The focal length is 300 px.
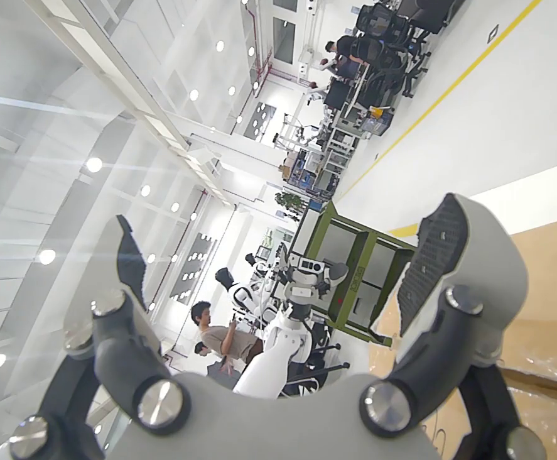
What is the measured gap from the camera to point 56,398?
73 mm

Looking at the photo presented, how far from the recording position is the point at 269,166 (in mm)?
6140

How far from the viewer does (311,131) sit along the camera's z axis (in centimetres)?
609.4

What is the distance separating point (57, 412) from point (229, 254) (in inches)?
271.68

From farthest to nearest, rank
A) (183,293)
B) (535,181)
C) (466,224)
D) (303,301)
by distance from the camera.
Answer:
(183,293) → (303,301) → (535,181) → (466,224)

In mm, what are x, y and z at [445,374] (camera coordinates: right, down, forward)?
(35, 31, 64)

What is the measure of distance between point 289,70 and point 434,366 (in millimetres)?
7166

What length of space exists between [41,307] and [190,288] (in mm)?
2828

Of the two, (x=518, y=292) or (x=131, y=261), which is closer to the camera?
(x=518, y=292)

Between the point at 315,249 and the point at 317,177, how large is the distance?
4538mm

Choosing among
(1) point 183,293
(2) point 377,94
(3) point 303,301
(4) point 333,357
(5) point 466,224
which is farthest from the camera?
(1) point 183,293

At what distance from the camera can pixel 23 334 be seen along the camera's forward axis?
171.12 inches

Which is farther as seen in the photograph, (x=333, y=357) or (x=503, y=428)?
(x=333, y=357)

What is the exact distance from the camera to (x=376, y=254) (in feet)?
6.62

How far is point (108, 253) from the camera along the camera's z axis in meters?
0.10

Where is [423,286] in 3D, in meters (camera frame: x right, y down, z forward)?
(0.042, 0.017, 0.088)

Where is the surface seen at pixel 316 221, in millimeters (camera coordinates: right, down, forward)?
(258, -61, 2175)

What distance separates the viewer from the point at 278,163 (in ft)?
20.09

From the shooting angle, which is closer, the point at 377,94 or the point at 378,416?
the point at 378,416

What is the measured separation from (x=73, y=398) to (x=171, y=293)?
287.39 inches

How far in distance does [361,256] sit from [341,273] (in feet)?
4.13

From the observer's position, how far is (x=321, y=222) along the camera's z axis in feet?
6.23

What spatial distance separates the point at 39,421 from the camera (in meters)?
0.07
